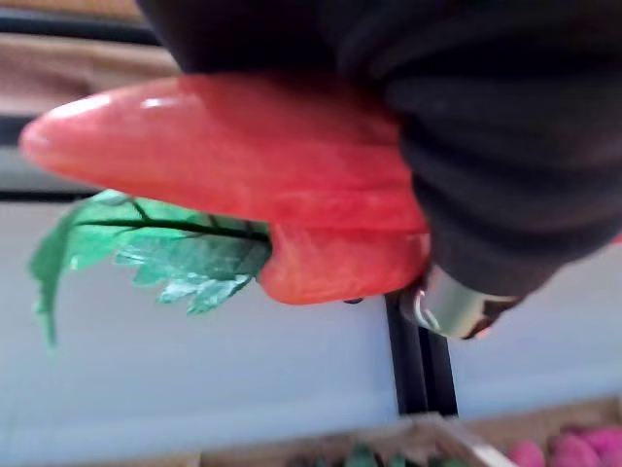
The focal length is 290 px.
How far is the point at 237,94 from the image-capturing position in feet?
0.26

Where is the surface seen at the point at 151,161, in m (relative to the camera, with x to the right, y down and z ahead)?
(-0.044, -0.021, 0.078)

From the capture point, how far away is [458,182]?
0.213ft

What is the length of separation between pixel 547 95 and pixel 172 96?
0.272ft

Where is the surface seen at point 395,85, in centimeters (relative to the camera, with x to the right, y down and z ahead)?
(1.7, -3.6, 6.7)

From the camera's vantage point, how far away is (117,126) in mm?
76

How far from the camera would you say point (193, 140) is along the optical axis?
78mm

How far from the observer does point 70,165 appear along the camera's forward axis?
0.253 feet

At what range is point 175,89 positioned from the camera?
79mm

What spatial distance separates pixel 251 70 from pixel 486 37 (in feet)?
0.20

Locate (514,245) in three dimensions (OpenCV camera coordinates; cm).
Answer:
(4.5, 0.1, 6.8)

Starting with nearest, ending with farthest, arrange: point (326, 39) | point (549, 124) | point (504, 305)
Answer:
point (549, 124) < point (326, 39) < point (504, 305)

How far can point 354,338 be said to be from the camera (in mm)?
727

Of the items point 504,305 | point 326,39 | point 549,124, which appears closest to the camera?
point 549,124

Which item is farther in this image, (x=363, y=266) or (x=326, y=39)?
(x=363, y=266)

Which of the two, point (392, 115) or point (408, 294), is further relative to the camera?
point (408, 294)

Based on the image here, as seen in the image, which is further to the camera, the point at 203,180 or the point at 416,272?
the point at 416,272

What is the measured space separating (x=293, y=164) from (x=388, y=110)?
0.106ft

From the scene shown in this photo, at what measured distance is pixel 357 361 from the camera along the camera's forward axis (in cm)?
72.1

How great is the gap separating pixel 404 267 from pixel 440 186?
0.167 feet

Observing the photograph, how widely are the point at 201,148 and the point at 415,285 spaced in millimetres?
95

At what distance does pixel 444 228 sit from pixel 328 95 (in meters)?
0.05

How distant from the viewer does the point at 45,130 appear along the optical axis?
75 mm
